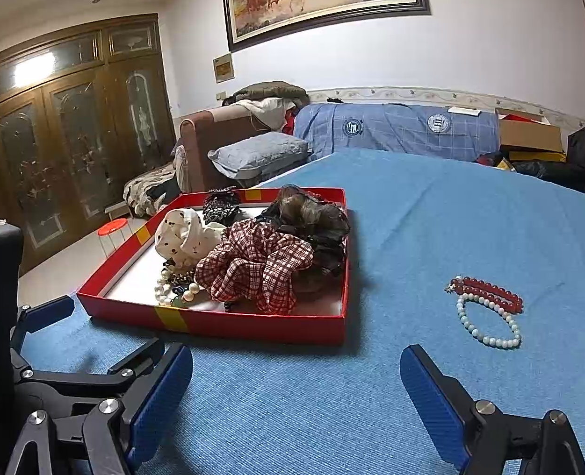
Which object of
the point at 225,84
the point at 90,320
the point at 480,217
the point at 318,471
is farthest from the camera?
the point at 225,84

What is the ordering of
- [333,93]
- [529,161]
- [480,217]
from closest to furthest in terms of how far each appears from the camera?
[480,217]
[529,161]
[333,93]

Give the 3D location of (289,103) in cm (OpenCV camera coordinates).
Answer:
(-2.4, -107.6, 213.1)

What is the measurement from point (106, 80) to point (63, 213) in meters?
1.69

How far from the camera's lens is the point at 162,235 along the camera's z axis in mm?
269

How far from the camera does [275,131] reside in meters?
2.15

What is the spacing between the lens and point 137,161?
325.0 cm

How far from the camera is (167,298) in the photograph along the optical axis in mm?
242

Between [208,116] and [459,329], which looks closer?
[459,329]

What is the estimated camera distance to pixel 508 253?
0.875 ft

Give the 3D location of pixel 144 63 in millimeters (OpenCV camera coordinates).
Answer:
(-1924, -2352, 2918)

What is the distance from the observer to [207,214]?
34.3 cm

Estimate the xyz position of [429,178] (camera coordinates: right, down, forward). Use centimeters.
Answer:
(26.6, -12.1, 51.2)

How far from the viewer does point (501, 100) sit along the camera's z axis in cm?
130.9

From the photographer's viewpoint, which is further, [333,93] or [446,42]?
[333,93]

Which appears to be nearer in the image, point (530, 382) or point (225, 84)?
point (530, 382)

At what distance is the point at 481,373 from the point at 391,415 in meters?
0.07

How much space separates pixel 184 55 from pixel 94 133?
4.716ft

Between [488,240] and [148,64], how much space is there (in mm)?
4144

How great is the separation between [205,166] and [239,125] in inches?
15.37

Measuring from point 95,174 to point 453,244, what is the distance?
3.67 meters

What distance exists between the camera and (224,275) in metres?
0.21

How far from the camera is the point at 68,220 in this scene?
102.87 inches
